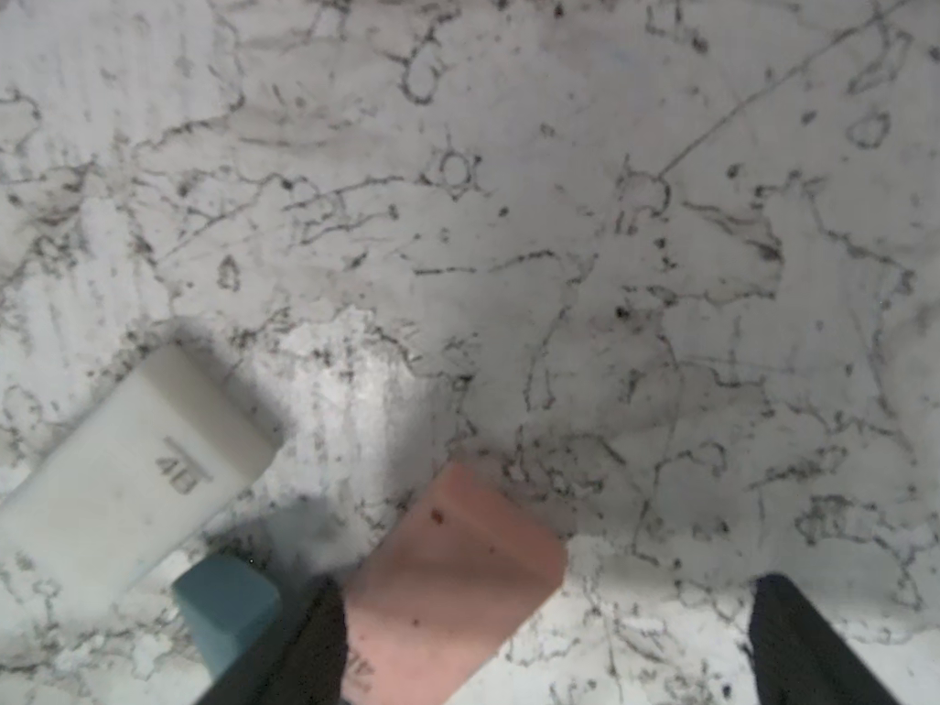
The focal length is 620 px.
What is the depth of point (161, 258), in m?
0.100
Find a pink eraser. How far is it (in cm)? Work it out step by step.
Position in the image: (462, 569)
Endpoints: (373, 552), (494, 654)
Apparent span = √((494 − 373)² + (654 − 552)²) = 158 px
Real span ≈ 2.7 cm
Depth = focal length × real span ÷ apparent span = 620 × 2.7 ÷ 158 = 10.6 cm
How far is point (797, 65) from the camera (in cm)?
8.3
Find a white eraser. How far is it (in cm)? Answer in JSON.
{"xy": [164, 455], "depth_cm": 9.9}
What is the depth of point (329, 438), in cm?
10.7
